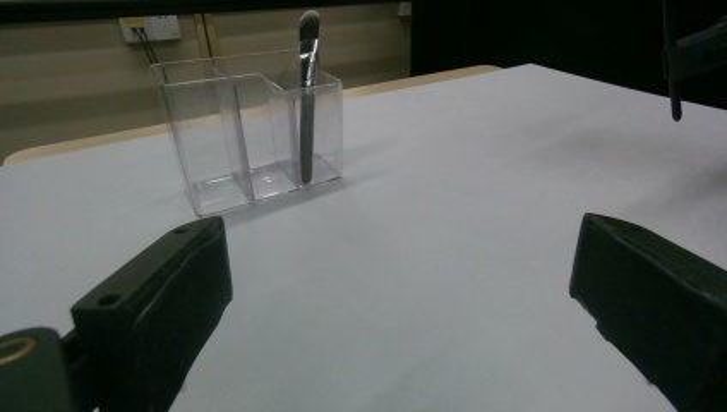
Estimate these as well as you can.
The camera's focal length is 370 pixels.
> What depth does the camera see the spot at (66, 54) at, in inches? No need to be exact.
approx. 44 in
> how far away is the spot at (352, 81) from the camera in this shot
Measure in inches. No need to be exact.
approx. 71 in
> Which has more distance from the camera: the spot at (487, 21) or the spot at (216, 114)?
the spot at (487, 21)
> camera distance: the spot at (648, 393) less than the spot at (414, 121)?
yes
